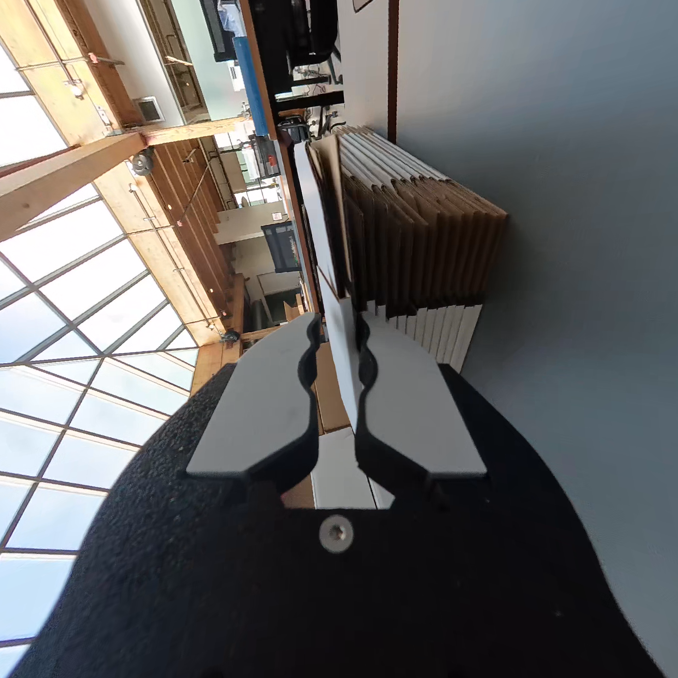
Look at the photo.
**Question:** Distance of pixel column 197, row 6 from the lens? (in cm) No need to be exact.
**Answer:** 472 centimeters.

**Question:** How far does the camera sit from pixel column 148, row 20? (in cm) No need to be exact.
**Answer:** It's 450 centimeters away.

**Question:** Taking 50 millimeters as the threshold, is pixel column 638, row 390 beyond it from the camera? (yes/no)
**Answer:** Yes.

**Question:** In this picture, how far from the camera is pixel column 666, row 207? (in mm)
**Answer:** 78 millimeters, roughly.

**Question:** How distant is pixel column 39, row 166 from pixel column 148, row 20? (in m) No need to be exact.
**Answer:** Around 3.57 meters.

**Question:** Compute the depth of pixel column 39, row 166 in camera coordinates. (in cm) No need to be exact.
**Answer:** The depth is 298 centimeters.

